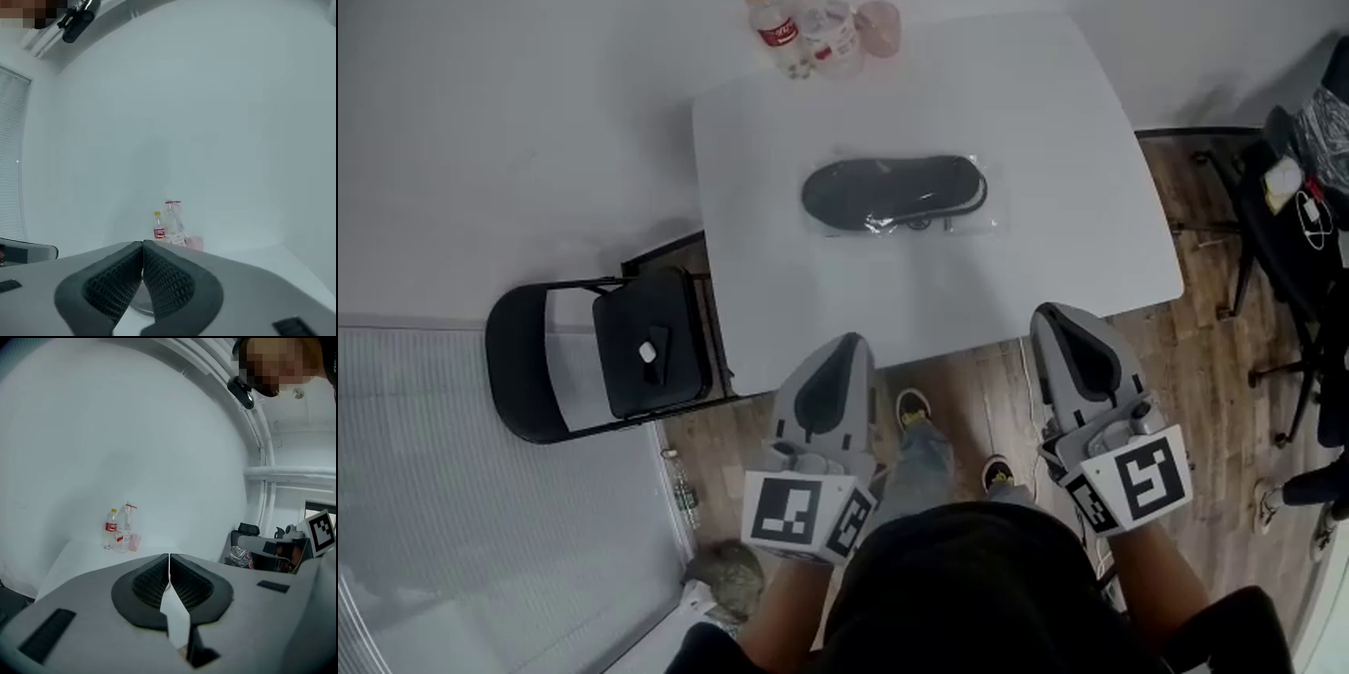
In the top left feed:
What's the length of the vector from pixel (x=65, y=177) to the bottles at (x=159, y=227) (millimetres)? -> 801 millimetres
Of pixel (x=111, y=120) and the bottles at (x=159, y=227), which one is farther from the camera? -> Pixel (x=111, y=120)
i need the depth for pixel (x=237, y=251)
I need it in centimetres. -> 55.4 centimetres
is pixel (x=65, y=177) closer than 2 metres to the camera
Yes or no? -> Yes
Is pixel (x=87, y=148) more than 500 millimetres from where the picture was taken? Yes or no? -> Yes
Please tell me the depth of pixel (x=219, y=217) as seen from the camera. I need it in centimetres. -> 59.7 centimetres
